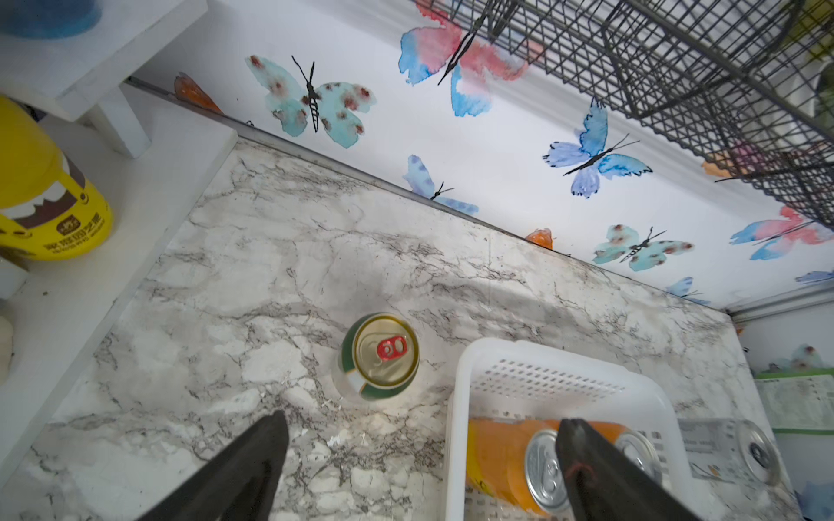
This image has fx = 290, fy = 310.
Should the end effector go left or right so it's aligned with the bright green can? left
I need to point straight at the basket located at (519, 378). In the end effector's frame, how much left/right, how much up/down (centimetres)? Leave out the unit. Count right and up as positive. (10.5, -15.3)
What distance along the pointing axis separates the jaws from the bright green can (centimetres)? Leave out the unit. 10.7
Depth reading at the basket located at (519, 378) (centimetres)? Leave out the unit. 31.1
